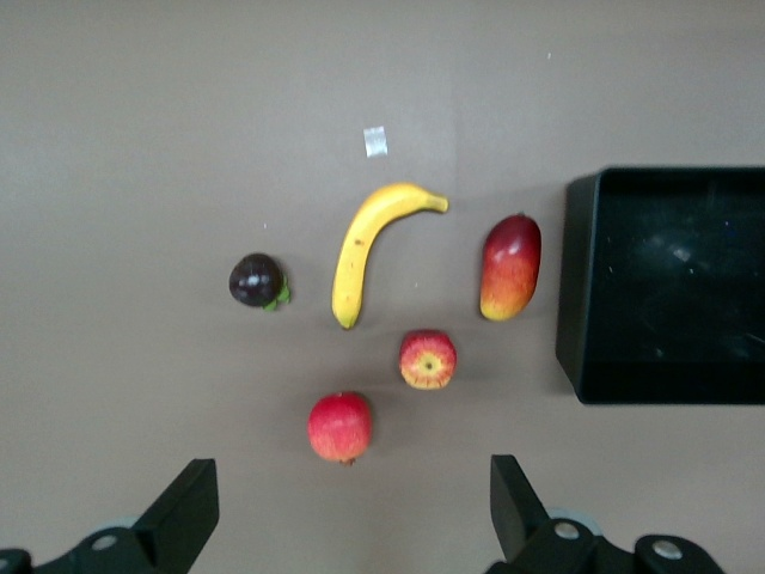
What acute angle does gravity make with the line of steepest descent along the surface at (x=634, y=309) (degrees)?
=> ~90°
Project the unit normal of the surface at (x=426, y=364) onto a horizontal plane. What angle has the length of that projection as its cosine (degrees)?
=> ~82°
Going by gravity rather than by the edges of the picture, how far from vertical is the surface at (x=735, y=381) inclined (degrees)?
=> ~7°
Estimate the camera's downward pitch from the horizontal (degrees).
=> ~80°
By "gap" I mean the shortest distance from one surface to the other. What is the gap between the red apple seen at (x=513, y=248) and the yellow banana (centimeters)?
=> ~5.3 centimeters
